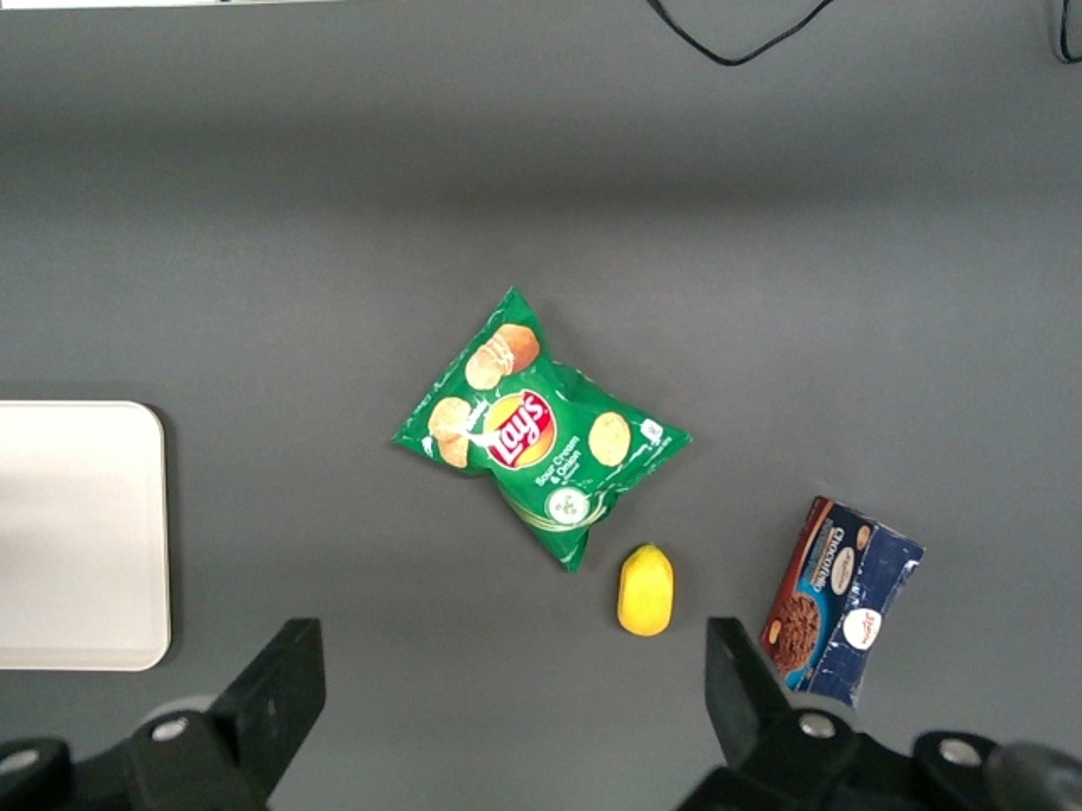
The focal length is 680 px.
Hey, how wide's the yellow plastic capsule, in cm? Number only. 4.6
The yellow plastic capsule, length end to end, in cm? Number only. 7.9
